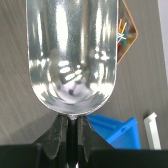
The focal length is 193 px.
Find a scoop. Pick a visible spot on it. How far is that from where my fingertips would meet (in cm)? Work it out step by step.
Where the fingertips would meet: at (73, 117), depth: about 14.9 cm
Scoop: at (71, 50), depth: about 12.0 cm
Forward = object depth - fingertip depth = 12.0 - 14.9 = -2.9 cm
Right of the fingertips: about -0.1 cm
Down from the fingertips: about -4.5 cm
Total distance = sqrt(forward^2 + right^2 + down^2) = sqrt((-2.9)^2 + (-0.1)^2 + (-4.5)^2) = 5.4 cm
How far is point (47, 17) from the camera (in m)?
0.117
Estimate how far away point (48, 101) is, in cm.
12.4
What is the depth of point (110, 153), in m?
0.039
